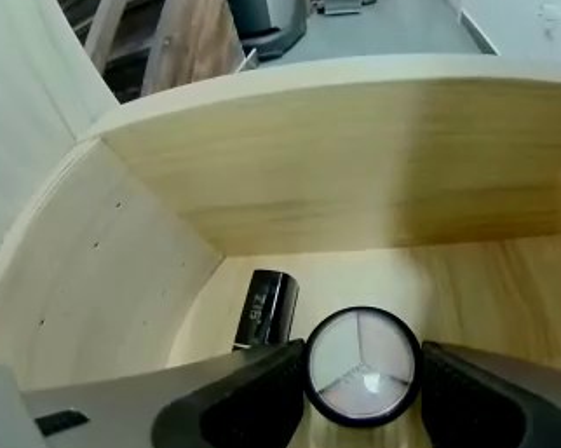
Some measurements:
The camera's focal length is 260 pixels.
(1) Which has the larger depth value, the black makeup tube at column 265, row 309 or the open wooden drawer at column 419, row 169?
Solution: the black makeup tube
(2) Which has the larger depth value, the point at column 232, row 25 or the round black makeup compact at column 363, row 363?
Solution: the point at column 232, row 25
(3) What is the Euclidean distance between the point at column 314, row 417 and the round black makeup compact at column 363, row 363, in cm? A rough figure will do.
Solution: about 5 centimeters
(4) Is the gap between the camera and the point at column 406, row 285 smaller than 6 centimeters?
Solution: no
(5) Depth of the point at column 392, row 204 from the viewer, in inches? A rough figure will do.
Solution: about 4 inches
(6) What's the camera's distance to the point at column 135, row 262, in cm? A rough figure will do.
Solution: about 12 centimeters
